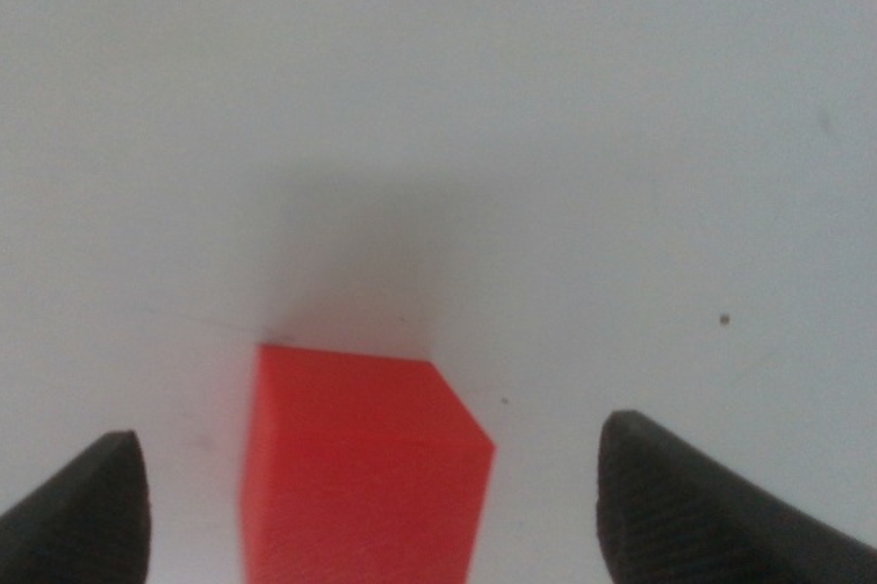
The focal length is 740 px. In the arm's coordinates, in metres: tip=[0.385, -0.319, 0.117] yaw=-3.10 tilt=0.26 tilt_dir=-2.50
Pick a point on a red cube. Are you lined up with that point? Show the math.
Red cube: pixel (368, 445)
Spot straight below the gripper: (363, 427)
Gap right in the image ≈ 0.000 m
Gap up in the image ≈ -0.003 m
Image right, in the arm's axes = (cos(yaw), sin(yaw)) = (cos(-3.10), sin(-3.10)) = (-0.999, -0.042)
Image up, in the arm's axes = (-sin(yaw), cos(yaw)) = (0.042, -0.999)
Move = gap right × image right + gap up × image up = 0.000 × (-0.999, -0.042) + (-0.003) × (0.042, -0.999) = (0.000, 0.003) m
Goal = tip + move = (0.385, -0.319) + (0.000, 0.003) = (0.385, -0.316) m
Distance to move = √(0.000² + 0.003²) = 0.003 m
Lined up (within 0.02 m)? 0.003 < 0.02, so yes
